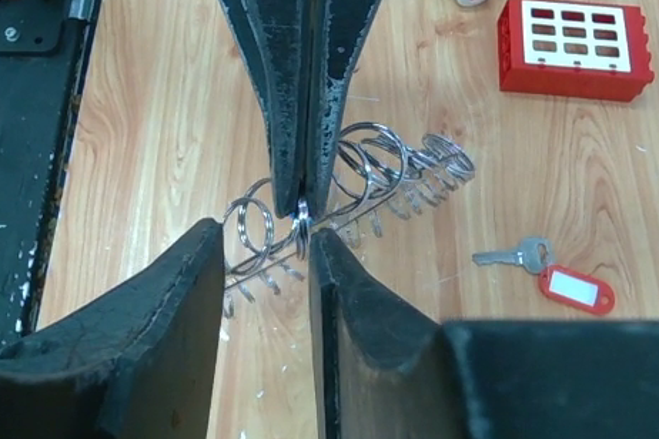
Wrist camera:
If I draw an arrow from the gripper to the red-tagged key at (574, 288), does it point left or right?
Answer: Right.
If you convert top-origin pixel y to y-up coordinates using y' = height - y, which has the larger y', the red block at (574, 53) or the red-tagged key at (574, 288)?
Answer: The red block.
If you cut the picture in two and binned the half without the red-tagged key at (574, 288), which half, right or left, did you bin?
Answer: Left.
